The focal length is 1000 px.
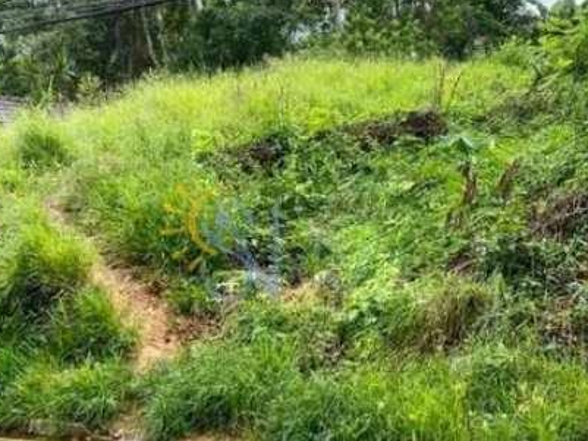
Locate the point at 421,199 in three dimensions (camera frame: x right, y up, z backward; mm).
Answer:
(1542, 246, -12200)

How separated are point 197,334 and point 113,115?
278 inches

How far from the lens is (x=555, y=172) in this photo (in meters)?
11.4

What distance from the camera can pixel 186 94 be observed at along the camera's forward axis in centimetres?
1700

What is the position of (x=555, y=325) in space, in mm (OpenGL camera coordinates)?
(2365, -961, -9169)

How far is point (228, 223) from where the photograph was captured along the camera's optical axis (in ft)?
40.2

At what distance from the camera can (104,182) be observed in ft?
46.2

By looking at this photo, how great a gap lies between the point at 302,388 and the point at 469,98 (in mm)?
7239

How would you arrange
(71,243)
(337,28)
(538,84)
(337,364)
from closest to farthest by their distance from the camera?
(337,364)
(71,243)
(538,84)
(337,28)

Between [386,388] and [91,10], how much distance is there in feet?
40.2

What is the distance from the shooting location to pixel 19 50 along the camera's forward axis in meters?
39.6

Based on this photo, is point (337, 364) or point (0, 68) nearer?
point (337, 364)

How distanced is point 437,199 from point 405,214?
0.42 metres

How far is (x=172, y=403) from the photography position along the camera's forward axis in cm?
941

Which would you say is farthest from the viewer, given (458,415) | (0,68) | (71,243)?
(0,68)

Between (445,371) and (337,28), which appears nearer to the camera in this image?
(445,371)

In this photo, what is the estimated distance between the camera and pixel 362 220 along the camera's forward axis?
12285 millimetres

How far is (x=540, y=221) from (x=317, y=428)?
364cm

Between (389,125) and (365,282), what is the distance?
4134mm

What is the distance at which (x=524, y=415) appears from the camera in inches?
313

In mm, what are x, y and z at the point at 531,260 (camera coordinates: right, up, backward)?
(2347, -395, -10009)

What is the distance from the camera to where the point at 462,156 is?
12768mm

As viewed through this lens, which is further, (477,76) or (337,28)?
(337,28)
